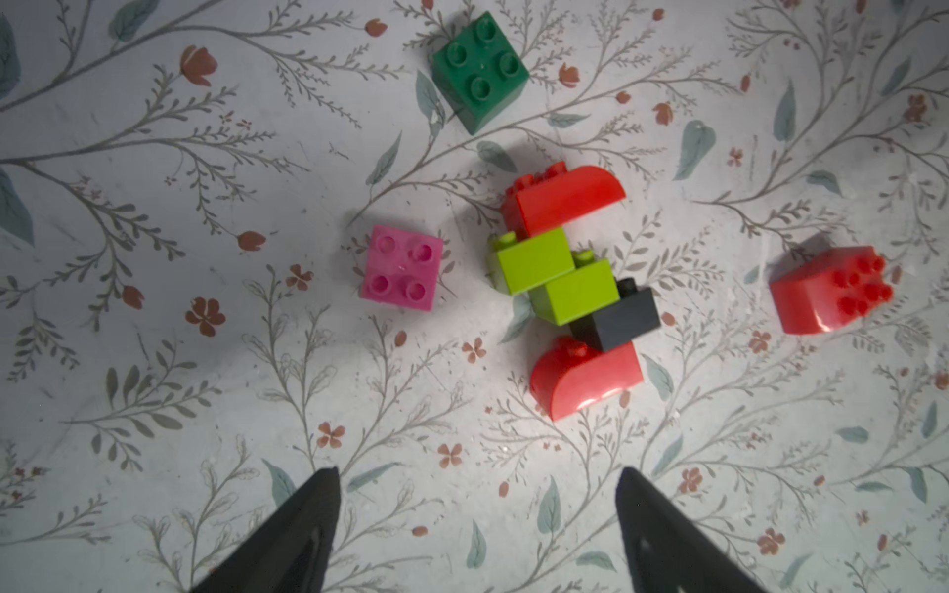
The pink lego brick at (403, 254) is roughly 3.1 centimeters across.
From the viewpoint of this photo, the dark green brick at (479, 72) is 14.6 centimeters away.
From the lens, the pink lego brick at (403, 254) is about 14.7 centimeters away.
